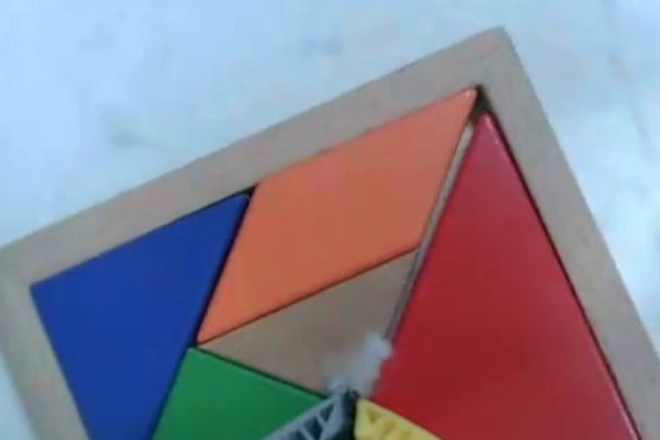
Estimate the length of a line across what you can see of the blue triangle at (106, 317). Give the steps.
True size ≈ 3.4 cm
Opposite edges: (32, 286), (185, 351)
Size in pixels = sqrt((185 - 32)^2 + (351 - 286)^2) = 166 px
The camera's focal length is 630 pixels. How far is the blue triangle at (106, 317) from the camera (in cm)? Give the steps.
Distance = focal length * true size / size in pixels = 630 * 3.4 / 166 = 12.9 cm
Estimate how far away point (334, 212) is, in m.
0.128
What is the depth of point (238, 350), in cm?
12.7
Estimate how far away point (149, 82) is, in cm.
14.0
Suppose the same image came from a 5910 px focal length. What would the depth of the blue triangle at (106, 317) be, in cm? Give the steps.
Distance = focal length * true size / size in pixels = 5910 * 3.4 / 166 = 121.0 cm
